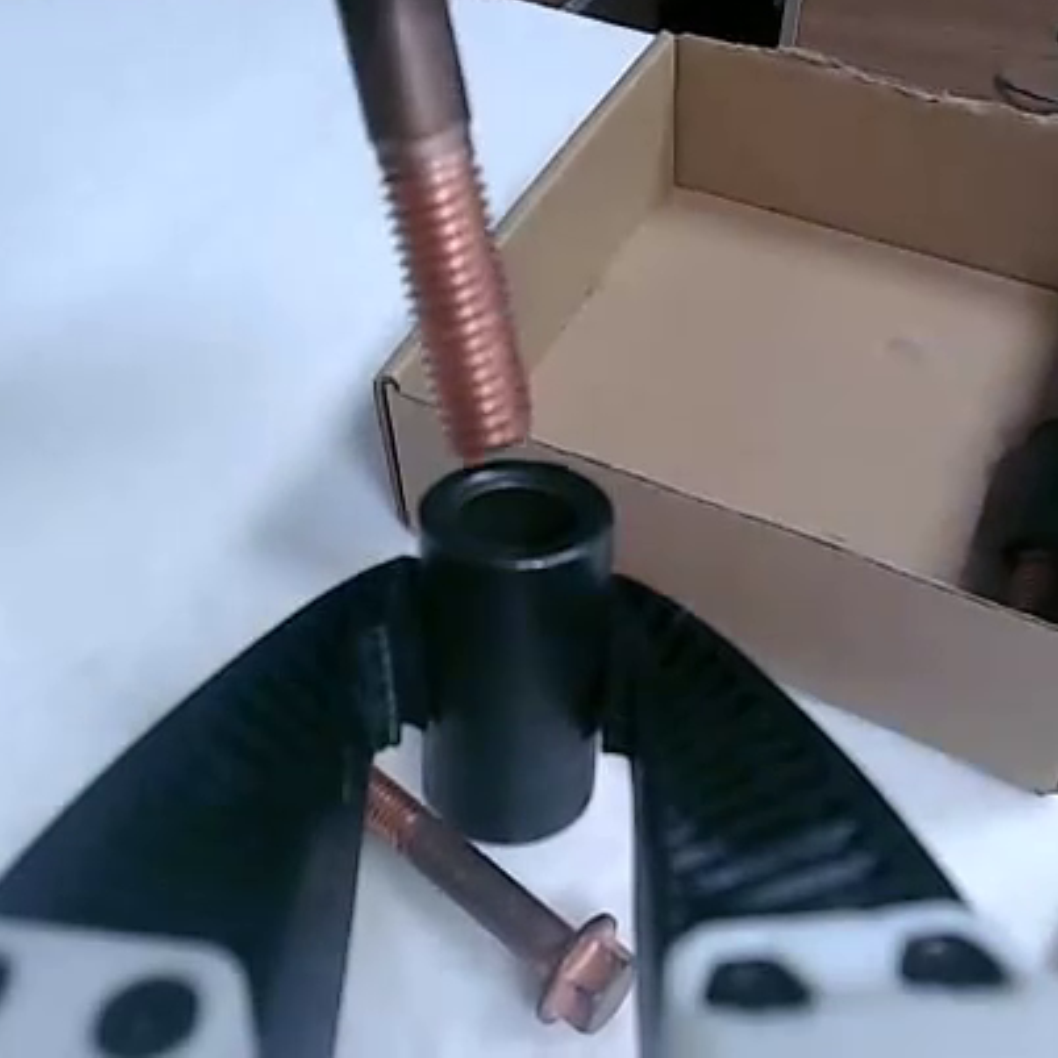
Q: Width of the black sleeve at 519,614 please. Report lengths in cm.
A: 1.9
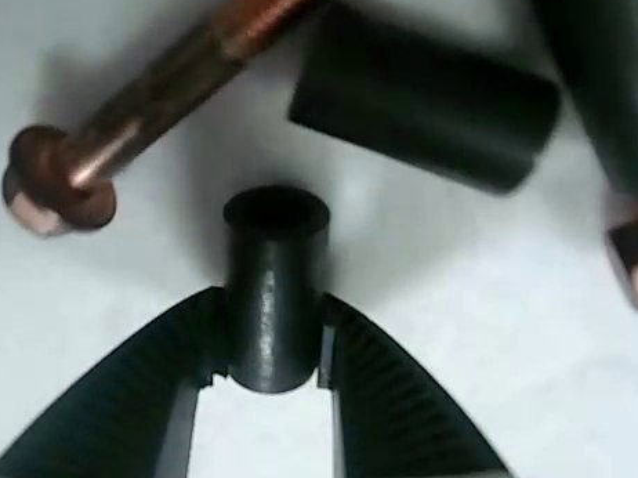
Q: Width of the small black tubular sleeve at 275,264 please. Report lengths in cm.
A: 1.7
